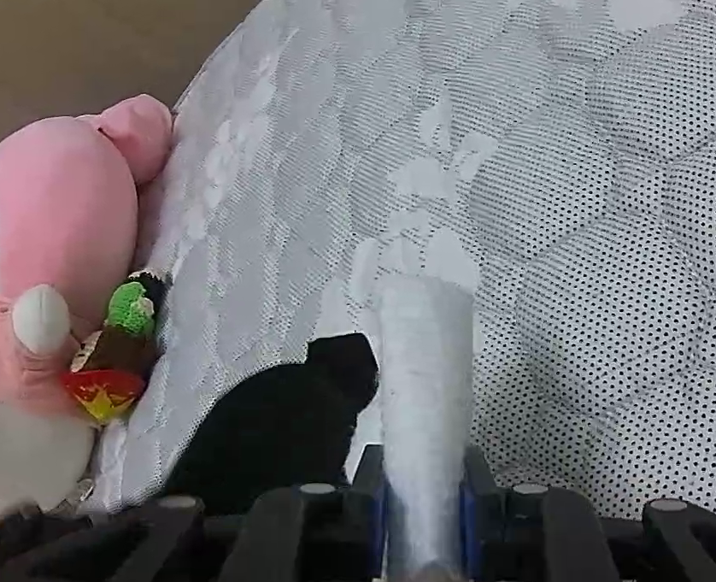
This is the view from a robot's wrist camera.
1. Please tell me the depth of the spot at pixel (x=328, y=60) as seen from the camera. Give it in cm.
Looks like 46.2 cm.
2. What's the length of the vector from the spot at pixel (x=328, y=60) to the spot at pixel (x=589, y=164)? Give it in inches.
About 11.0 in apart.
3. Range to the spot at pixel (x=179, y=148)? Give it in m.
The depth is 0.663 m.
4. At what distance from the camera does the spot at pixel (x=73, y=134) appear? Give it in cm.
I'd estimate 55.7 cm.
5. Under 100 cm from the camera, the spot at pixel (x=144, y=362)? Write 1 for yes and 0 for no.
1
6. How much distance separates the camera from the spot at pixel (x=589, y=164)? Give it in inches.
Close to 9.4 in.
